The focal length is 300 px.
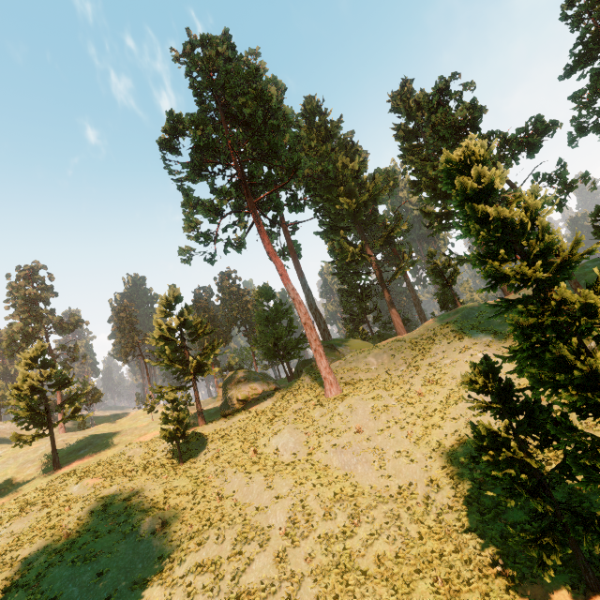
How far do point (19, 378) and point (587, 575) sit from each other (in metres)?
45.2

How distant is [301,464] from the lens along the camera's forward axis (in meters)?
22.3

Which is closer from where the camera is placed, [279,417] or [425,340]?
[279,417]

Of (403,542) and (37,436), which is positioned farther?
(37,436)

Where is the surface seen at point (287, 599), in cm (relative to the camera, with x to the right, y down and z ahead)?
(-59, 1385, 1388)

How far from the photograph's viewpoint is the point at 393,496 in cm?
1831

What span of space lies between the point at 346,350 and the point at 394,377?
502 inches

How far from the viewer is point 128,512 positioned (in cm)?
2072

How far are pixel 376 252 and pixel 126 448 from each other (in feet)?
198

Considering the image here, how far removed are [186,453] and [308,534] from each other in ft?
52.8

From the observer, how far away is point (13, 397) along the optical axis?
31938mm

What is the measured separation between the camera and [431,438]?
21016mm

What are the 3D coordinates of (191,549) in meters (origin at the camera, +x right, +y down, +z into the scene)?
(-6.11, 14.09, 16.92)

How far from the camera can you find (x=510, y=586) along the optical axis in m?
12.1

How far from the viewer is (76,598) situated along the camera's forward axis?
15.6 m

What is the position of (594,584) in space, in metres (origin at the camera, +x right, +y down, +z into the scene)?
(10.64, 10.27, 10.83)

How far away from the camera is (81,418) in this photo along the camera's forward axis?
3216 cm

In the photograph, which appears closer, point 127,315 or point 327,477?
point 327,477

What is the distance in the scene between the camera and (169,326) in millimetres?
34219

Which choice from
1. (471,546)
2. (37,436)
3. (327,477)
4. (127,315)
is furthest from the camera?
(127,315)

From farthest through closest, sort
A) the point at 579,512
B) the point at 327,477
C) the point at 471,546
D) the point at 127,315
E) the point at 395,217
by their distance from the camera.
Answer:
the point at 127,315, the point at 395,217, the point at 327,477, the point at 471,546, the point at 579,512

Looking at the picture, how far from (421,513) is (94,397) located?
62.7 m

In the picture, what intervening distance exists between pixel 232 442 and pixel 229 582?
41.8 ft
